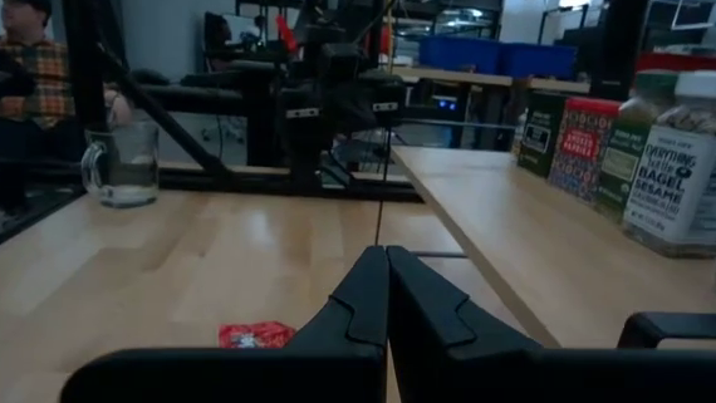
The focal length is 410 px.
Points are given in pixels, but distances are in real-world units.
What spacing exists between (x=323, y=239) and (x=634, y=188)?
1.291ft

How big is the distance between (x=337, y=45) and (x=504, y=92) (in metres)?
2.195

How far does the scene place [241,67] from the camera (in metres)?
1.069

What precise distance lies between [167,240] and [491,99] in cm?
233.6

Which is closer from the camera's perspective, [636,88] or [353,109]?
[636,88]

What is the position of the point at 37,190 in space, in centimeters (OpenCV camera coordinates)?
(-56.9, -2.0, 70.2)

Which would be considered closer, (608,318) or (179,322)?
(608,318)

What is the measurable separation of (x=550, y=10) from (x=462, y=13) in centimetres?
107.8

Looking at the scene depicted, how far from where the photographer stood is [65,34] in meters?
0.619

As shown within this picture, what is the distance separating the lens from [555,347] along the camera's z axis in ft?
0.537

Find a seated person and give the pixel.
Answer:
[52,93]

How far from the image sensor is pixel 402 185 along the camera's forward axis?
0.802m

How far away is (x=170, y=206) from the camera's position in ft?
2.112

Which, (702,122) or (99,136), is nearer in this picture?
(702,122)

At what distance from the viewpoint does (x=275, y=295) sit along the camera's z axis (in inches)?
17.26

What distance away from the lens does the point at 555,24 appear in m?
5.245

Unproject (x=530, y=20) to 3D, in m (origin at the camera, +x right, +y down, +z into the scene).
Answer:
(2.269, -2.384, 5.372)

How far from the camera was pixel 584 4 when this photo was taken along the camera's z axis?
5.037 m
